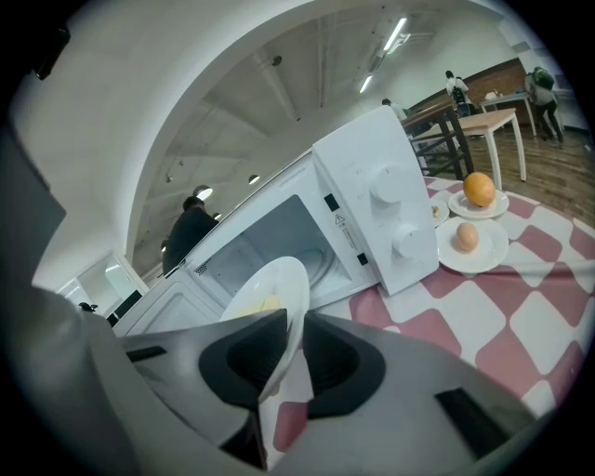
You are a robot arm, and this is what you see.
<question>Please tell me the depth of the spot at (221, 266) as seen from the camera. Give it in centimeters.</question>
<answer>Approximately 35.2 cm</answer>
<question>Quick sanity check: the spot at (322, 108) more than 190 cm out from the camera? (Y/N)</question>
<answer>Y</answer>
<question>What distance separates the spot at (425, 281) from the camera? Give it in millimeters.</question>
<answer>Approximately 165 mm</answer>
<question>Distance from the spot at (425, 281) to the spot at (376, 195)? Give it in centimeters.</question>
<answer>Approximately 16.7 cm</answer>
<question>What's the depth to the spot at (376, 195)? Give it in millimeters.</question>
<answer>Approximately 120 mm</answer>
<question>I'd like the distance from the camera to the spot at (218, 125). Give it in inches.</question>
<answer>Approximately 89.4 in</answer>
